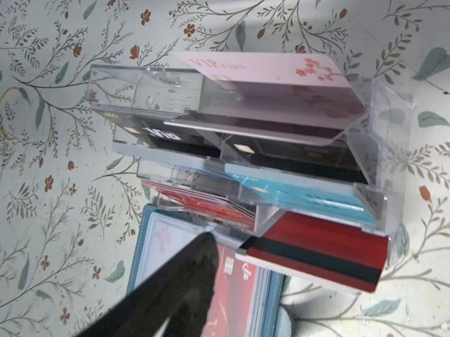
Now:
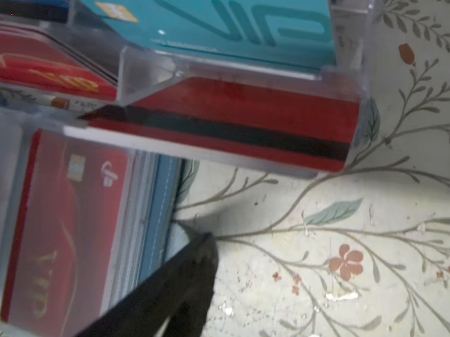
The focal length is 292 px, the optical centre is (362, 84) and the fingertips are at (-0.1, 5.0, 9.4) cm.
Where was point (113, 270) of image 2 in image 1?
out of view
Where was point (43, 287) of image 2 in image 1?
out of view
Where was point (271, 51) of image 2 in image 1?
[334, 210]
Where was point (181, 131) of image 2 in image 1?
[288, 258]
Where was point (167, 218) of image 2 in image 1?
[277, 303]
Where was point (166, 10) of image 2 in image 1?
[284, 193]
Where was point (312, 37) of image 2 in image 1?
[355, 210]
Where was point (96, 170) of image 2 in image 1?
[239, 268]
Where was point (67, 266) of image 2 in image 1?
[222, 331]
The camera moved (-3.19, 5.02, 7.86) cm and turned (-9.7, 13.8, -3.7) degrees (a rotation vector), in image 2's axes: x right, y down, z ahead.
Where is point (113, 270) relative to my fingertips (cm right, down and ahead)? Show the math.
In image 1: out of view, so can't triangulate
Estimated depth: about 13.1 cm
Right of the camera: about -11.2 cm
Down from the camera: about 7.9 cm
From the fingertips = (right, down, depth) - fingertips = (-11.2, 7.9, 13.1) - (-0.1, 5.0, 9.4) = (-11.1, 2.9, 3.7) cm
Would the fingertips close on that exact spot? no
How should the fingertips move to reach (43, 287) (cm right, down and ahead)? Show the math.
In image 1: out of view, so can't triangulate
Estimated depth: about 13.5 cm
Right of the camera: about -14.8 cm
Down from the camera: about 8.9 cm
From the fingertips = (right, down, depth) - fingertips = (-14.8, 8.9, 13.5) - (-0.1, 5.0, 9.4) = (-14.7, 3.9, 4.1) cm
Would the fingertips close on that exact spot? no
